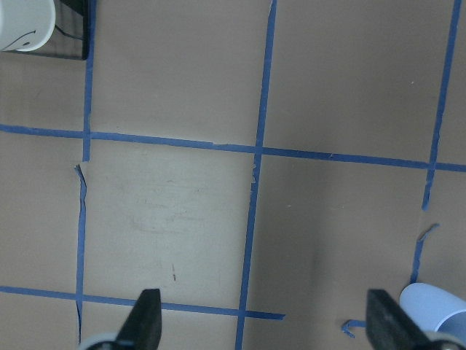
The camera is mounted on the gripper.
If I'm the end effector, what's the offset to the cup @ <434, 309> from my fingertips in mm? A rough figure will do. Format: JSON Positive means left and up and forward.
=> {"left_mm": -226, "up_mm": -130, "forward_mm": 234}
